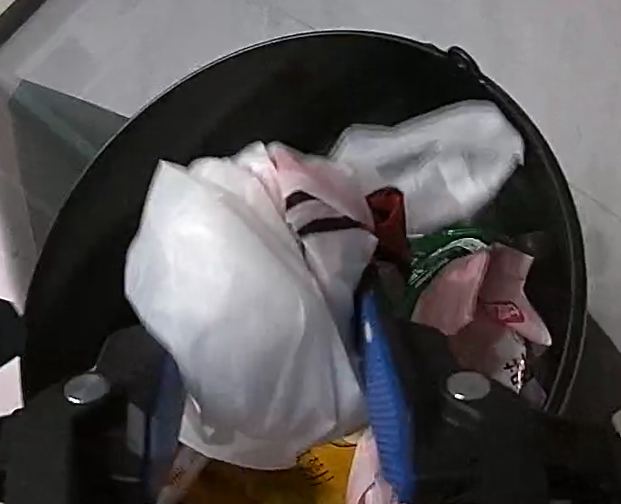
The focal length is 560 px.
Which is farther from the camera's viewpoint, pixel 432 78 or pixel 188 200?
pixel 432 78

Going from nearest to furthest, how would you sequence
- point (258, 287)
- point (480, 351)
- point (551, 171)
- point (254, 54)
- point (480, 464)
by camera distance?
point (480, 464), point (258, 287), point (551, 171), point (480, 351), point (254, 54)

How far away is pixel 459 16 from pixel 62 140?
1.968ft

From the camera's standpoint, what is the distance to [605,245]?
1.807 feet

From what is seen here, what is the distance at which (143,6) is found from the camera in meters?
1.243

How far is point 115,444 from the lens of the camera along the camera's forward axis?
75 millimetres

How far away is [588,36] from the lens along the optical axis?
65.4 centimetres

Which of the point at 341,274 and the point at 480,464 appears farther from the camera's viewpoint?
the point at 341,274

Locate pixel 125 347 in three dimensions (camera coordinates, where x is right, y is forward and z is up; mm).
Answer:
(-34, 99, -19)

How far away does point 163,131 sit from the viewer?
0.845 ft

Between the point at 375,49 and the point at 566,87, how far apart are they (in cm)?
54.6

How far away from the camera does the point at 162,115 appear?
0.254 m

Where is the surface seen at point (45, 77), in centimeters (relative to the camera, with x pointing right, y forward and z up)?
(-71.6, 132.0, 44.7)

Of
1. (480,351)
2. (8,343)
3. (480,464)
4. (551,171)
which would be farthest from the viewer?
(480,351)

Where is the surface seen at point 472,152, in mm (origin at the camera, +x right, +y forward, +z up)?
(51, 166, 29)

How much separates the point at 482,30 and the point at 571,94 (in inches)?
7.25

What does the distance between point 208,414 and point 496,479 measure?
6.5cm

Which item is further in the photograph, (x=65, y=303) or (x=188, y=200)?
(x=65, y=303)

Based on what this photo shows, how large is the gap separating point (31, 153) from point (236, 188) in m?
0.373

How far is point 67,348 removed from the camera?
237 mm

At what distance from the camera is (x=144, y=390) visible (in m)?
0.087

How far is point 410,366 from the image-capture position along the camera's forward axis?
9.1cm
